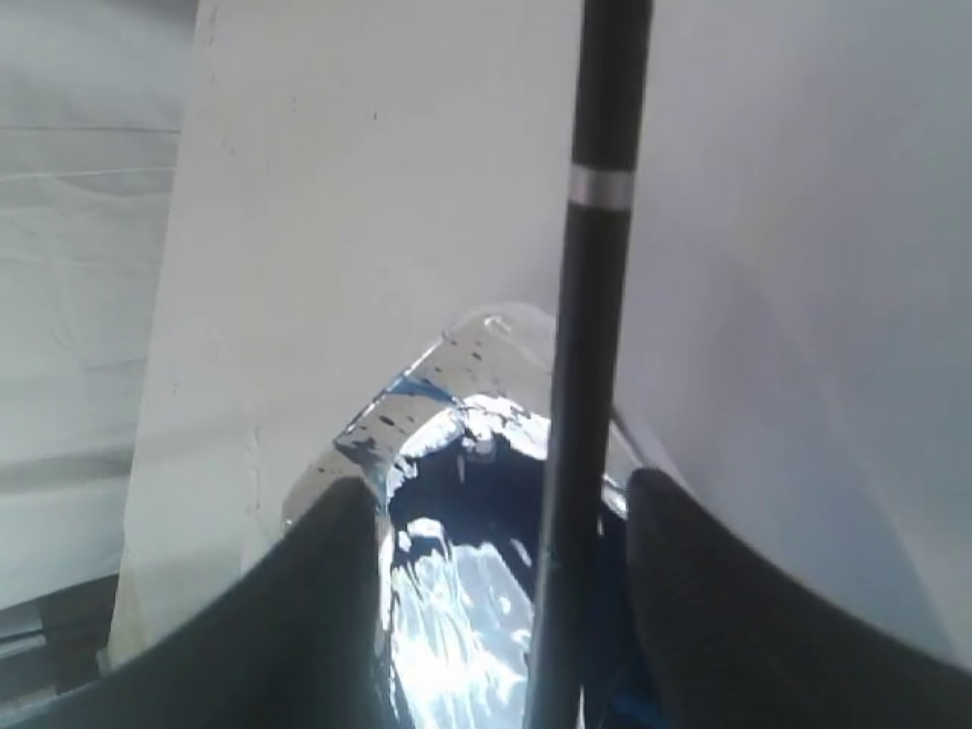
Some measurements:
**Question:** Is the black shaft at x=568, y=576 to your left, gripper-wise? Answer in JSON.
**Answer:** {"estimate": false}

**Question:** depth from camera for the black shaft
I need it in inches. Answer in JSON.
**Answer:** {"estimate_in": 5.0}

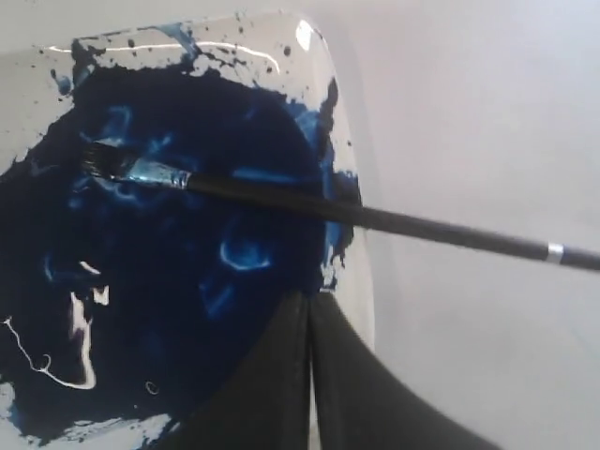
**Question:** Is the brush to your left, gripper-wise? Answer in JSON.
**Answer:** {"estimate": true}

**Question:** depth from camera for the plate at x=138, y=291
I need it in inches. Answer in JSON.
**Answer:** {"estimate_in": 10.2}

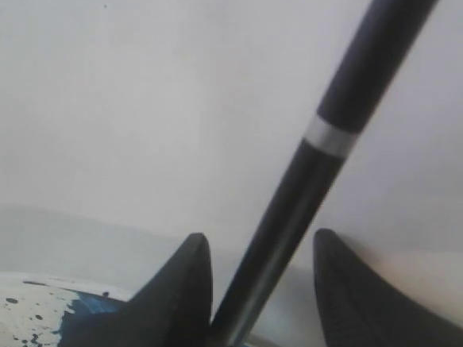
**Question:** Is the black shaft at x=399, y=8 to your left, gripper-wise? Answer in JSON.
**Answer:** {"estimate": false}

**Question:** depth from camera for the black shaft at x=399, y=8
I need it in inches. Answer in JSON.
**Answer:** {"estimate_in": 3.8}

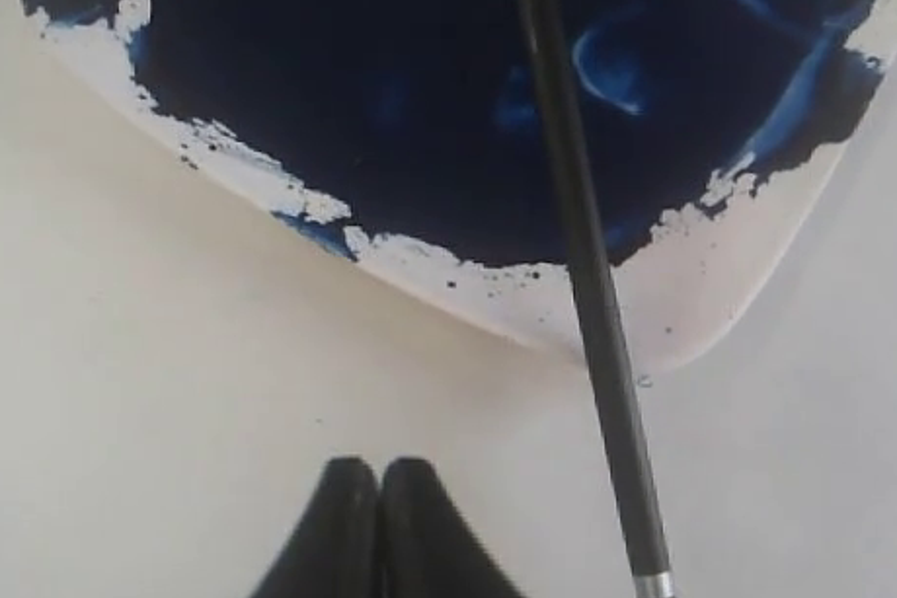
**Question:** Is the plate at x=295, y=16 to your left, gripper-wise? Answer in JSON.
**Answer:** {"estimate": true}

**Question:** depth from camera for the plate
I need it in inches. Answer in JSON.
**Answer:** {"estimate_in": 12.0}

